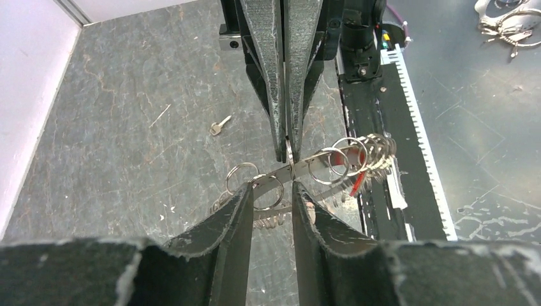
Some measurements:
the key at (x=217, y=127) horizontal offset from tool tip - left: 114 millimeters
